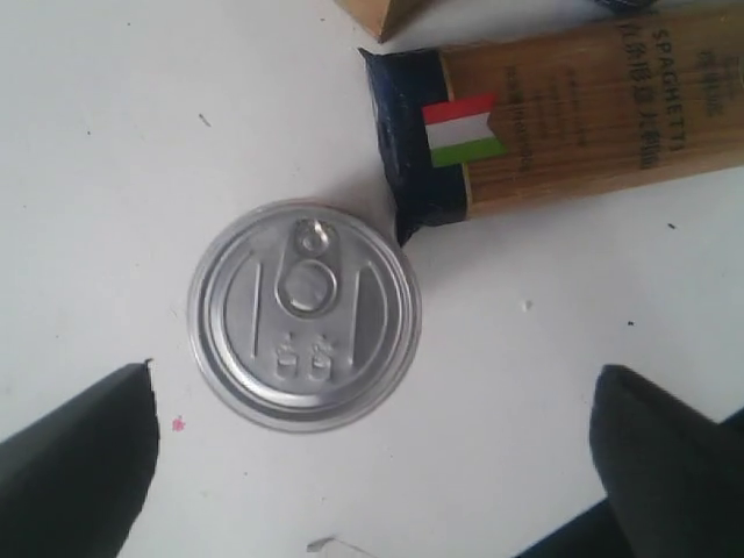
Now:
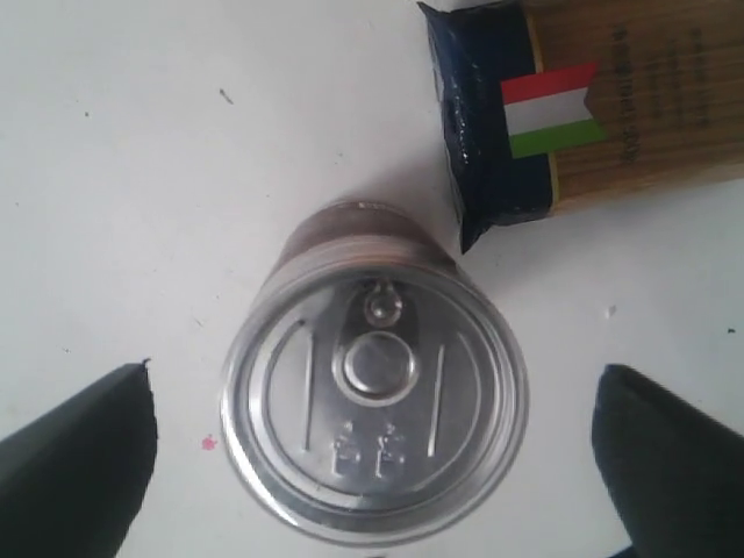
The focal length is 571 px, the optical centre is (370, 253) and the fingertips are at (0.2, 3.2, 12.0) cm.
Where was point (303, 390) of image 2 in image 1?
[253, 307]
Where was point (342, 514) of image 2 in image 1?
[282, 410]
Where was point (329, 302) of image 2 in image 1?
[273, 238]
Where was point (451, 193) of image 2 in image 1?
[388, 200]
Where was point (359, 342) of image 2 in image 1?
[295, 269]
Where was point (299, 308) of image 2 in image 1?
[250, 242]
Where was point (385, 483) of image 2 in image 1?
[315, 384]
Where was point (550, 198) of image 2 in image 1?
[465, 201]
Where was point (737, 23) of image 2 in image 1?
[603, 66]
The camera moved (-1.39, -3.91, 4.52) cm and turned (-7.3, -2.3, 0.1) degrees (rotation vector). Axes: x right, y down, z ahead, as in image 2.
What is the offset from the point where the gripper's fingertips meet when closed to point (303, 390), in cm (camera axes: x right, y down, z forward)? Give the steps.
In image 1: (253, 307)
Lens distortion: small
Corrected for the turn = (253, 307) rotated by (7.3, 2.3, -0.1) degrees = (277, 234)
Disparity in y = 234 - 390 = -156 px
Pixels from centre = 234 - 253 = -19 px
Depth = (focal length * move down - pixels from centre * move ahead) / disparity = (571 * (-3.91) - (-19) * 4.52) / (-156) = (-2232.61 - (-85.88)) / (-156) = -2146.73 / (-156) = 13.8 cm
Right of the camera = (x - centre x) * depth / focal length = (303 - 370) * 13.8 / 571 = -1.6 cm
Down from the camera = (y - centre y) * depth / focal length = (390 - 253) * 13.8 / 571 = 3.3 cm
Offset = (right, down, depth) - fingertips = (-1.6, 3.3, 13.8) - (0.2, 3.2, 12.0) = (-1.8, 0.1, 1.8) cm
Between the fingers? no
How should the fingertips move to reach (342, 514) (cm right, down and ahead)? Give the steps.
In image 1: (282, 410)
Lens distortion: small
Corrected for the turn = (282, 410) rotated by (7.3, 2.3, -0.1) degrees = (308, 334)
Disparity in y = 334 - 514 = -180 px
Pixels from centre = 334 - 253 = 81 px
Depth = (focal length * move down - pixels from centre * move ahead) / disparity = (571 * (-3.91) - 81 * 4.52) / (-180) = (-2232.61 - 366.12) / (-180) = -2598.73 / (-180) = 14.4 cm
Right of the camera = (x - centre x) * depth / focal length = (342 - 370) * 14.4 / 571 = -0.7 cm
Down from the camera = (y - centre y) * depth / focal length = (514 - 253) * 14.4 / 571 = 6.6 cm
Offset = (right, down, depth) - fingertips = (-0.7, 6.6, 14.4) - (0.2, 3.2, 12.0) = (-0.9, 3.4, 2.4) cm
Between the fingers? no
